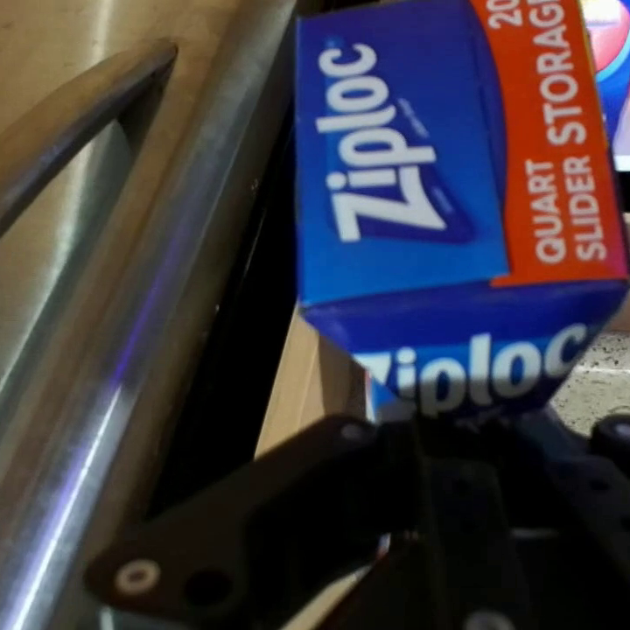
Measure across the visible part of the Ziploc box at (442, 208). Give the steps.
Physical size: about 4.8 cm
Endpoints: (297, 211), (618, 206)
Size in pixels = sqrt((618 - 297)^2 + (211 - 206)^2) = 321 px
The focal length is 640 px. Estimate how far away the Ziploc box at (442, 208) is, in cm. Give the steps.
Distance from the camera = focal length * physical size / size in pixels = 640 * 4.8 / 321 = 9.6 cm
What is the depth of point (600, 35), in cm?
41.6
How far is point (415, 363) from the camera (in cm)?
10.9
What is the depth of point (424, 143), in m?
0.101
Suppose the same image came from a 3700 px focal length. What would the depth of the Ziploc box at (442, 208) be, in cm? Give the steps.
Distance from the camera = focal length * physical size / size in pixels = 3700 * 4.8 / 321 = 55.3 cm
